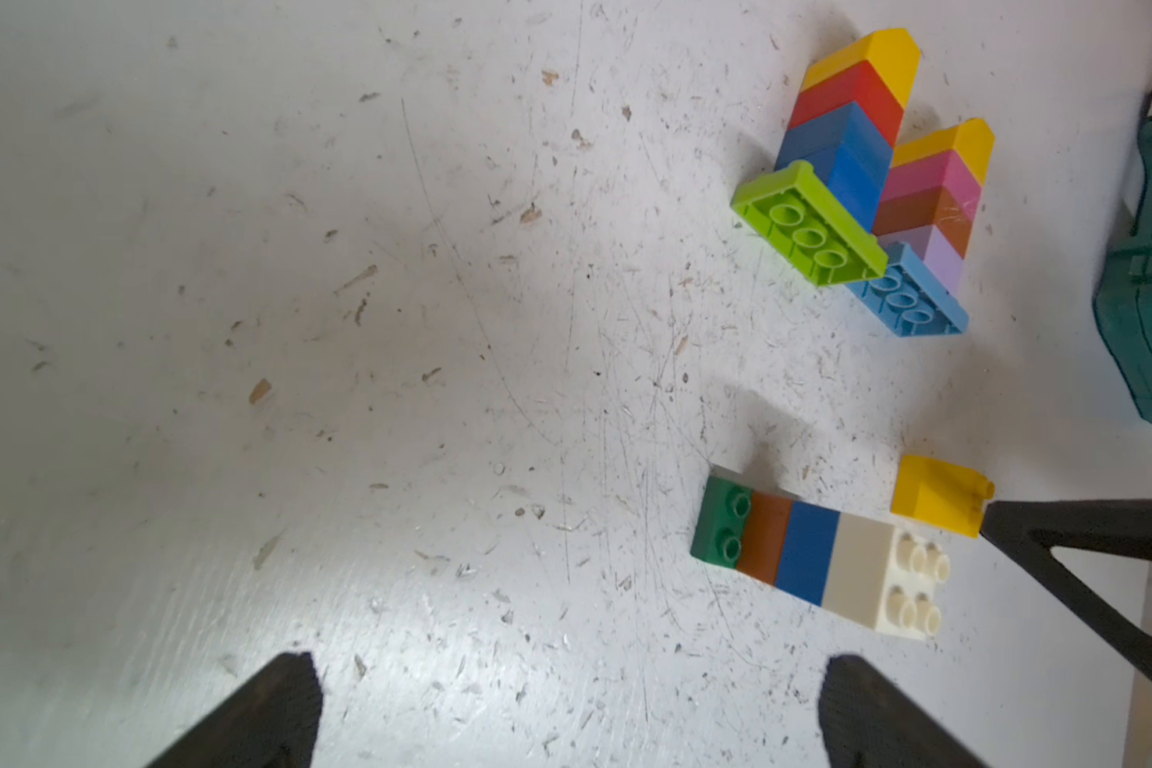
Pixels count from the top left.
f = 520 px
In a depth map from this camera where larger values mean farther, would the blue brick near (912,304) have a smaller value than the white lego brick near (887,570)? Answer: no
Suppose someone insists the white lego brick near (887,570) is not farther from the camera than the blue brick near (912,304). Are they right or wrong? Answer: right
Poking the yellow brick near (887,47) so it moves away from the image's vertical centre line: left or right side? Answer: left
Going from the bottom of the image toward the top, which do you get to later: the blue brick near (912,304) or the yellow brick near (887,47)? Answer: the yellow brick
